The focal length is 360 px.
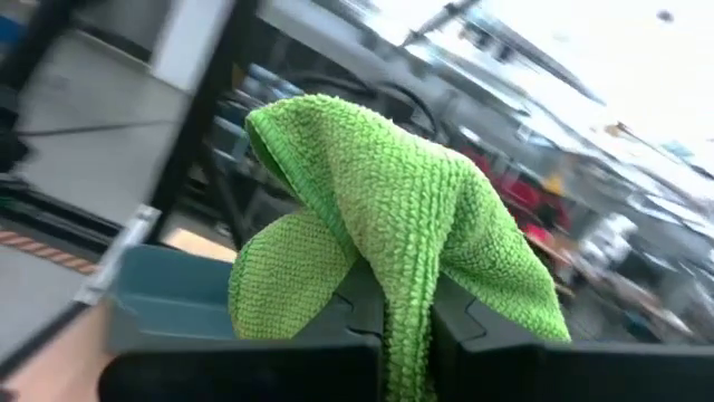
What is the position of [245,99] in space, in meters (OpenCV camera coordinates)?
(-0.765, -0.693, 2.418)

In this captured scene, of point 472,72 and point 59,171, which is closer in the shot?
point 59,171

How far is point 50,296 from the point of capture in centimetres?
43.9

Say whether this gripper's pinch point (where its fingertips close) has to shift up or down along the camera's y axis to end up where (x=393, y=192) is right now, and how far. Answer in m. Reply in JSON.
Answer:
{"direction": "up", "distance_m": 0.021}

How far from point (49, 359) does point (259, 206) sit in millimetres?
2152

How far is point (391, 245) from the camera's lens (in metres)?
0.082

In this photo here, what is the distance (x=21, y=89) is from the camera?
0.489m

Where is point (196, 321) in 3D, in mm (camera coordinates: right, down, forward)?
(-232, 168, 511)

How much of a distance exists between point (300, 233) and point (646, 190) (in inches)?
192.22

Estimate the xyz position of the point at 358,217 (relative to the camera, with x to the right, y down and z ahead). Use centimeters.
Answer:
(0.0, 0.4, 9.1)

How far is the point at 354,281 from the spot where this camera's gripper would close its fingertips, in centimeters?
3.1

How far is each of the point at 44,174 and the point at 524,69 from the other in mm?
4170

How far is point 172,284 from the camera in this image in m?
0.516

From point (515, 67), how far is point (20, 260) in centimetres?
423.4

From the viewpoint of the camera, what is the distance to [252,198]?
97.08 inches

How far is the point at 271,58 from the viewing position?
3.822 m

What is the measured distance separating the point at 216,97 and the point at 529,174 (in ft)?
13.279

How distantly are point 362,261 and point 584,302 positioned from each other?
12.630 feet

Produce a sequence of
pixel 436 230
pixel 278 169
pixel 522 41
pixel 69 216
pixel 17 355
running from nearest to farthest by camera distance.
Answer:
pixel 436 230 < pixel 278 169 < pixel 17 355 < pixel 69 216 < pixel 522 41

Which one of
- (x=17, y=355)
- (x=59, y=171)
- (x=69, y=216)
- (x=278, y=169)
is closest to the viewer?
(x=278, y=169)

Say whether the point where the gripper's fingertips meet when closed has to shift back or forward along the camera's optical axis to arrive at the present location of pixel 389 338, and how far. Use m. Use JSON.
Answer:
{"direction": "back", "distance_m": 0.036}

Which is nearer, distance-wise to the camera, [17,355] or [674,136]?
[17,355]

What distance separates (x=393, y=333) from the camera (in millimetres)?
73

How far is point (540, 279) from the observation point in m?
0.105

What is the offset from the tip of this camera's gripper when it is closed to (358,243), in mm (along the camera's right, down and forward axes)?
(-11, -8, -17)

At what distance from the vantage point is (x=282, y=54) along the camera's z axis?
12.563 ft

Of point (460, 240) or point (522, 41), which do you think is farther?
point (522, 41)
